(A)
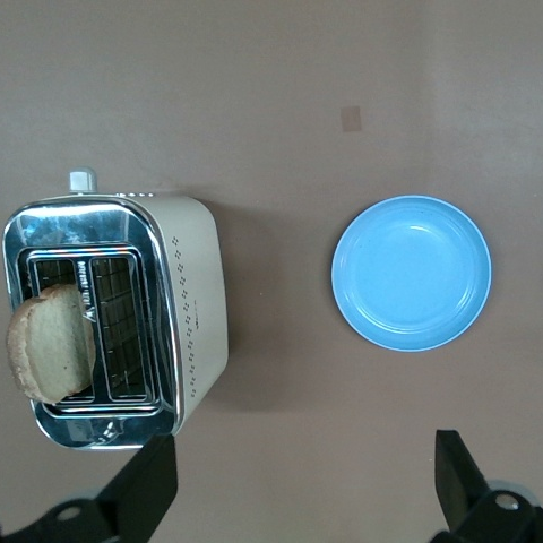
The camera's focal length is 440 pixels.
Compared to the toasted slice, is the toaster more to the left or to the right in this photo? Right.
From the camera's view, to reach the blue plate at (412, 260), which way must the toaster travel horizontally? Right.
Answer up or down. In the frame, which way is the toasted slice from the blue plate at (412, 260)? Down.
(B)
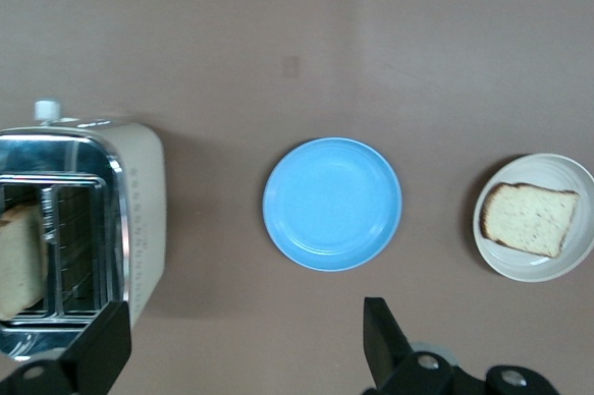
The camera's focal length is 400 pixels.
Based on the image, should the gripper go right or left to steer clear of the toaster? Right.
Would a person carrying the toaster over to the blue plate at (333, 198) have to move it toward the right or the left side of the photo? Right.
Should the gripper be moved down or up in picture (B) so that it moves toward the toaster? Up.
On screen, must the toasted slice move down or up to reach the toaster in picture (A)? Up.
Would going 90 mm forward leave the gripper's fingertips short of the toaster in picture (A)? Yes.
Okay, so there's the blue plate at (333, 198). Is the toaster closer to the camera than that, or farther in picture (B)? Closer.
